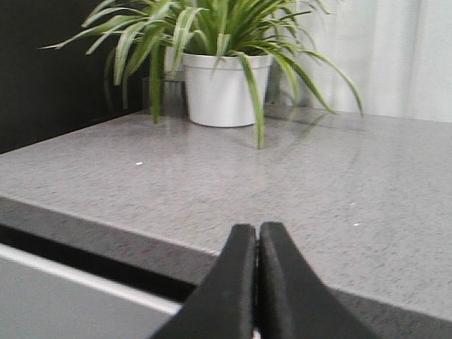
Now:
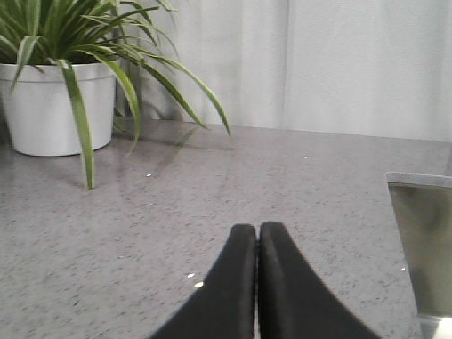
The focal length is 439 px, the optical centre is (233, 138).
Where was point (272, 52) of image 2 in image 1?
[401, 50]
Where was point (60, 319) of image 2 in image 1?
[271, 217]
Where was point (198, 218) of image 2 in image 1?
[347, 173]
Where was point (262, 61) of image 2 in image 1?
[390, 57]
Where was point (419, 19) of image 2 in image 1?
out of view
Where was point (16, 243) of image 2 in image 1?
[222, 176]
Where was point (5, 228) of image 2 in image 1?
[211, 167]
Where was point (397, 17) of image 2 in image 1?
out of view
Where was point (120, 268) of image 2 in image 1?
[299, 196]
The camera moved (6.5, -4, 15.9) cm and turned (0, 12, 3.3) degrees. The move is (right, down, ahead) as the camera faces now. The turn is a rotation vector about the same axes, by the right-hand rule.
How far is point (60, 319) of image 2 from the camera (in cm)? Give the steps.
Match in image 1: (271, 217)
Lens distortion: small
Corrected for the turn = (271, 217) rotated by (0, -12, -3.3) degrees = (183, 218)
Parallax in x = 183 - 60 = 123 px
Pixels from centre = 183 - 233 = -50 px
Depth = (focal length × move right - pixels from centre × move ahead) / parallax = (439 × 6.5 - (-50) × 15.9) / 123 = (2853.5 - (-795)) / 123 = 3648.5 / 123 = 29.7 cm
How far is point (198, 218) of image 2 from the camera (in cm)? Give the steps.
Match in image 1: (347, 173)
Lens distortion: small
Corrected for the turn = (347, 173) rotated by (0, -12, -3.3) degrees = (254, 168)
Parallax in x = 254 - 198 = 56 px
Pixels from centre = 254 - 233 = 21 px
Depth = (focal length × move right - pixels from centre × move ahead) / parallax = (439 × 6.5 - 21 × 15.9) / 56 = (2853.5 - 333.9) / 56 = 2519.6 / 56 = 45.0 cm
